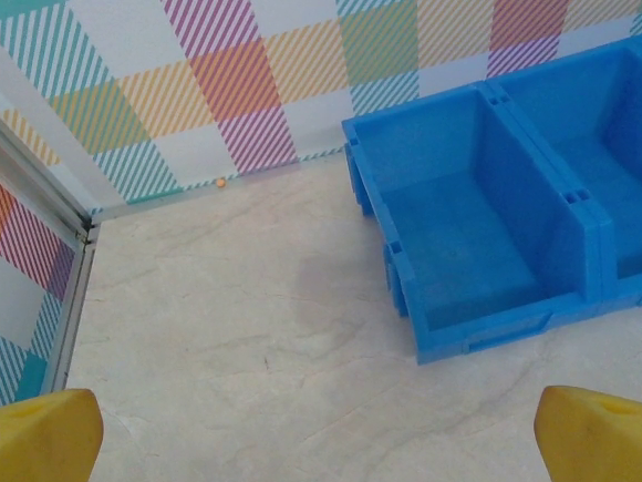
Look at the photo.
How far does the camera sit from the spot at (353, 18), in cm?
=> 48.0 centimetres
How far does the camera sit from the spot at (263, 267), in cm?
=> 49.9 centimetres
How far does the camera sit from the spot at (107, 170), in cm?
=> 58.4 centimetres
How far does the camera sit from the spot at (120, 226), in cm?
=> 58.7 centimetres
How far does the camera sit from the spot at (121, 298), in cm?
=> 51.1 centimetres
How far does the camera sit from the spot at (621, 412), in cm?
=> 7.6 centimetres
